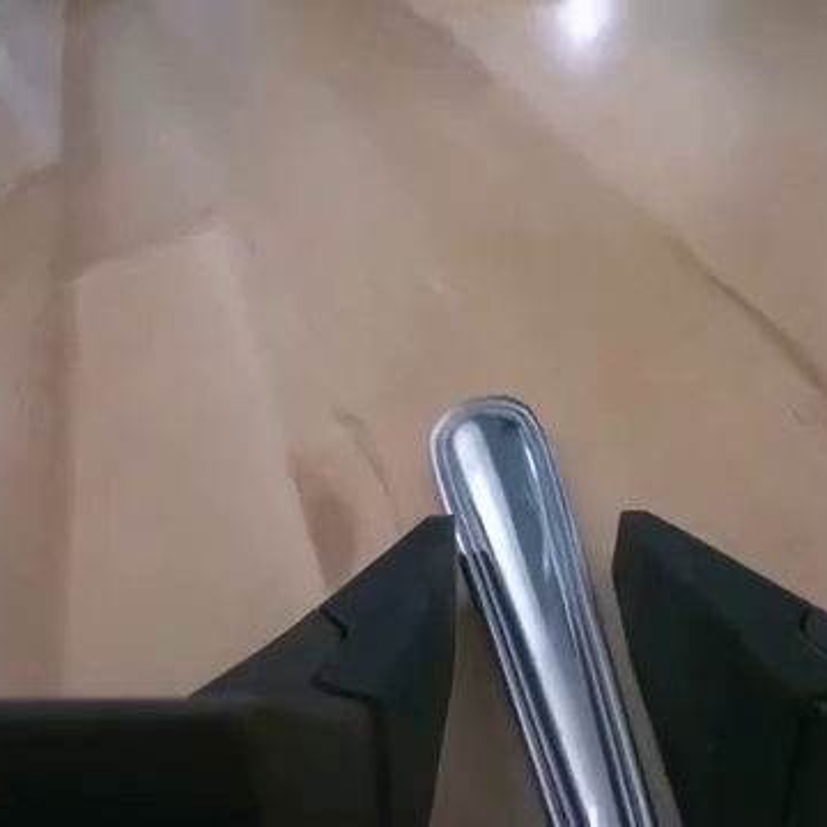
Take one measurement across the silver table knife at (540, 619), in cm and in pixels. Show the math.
Physical size: about 1.4 cm
Edge pixels: (490, 636), (592, 603)
Apparent size = sqrt((592 - 490)^2 + (636 - 603)^2) = 107 px
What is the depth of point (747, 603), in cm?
7.6
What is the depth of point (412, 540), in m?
0.092
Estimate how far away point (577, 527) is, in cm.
10.1
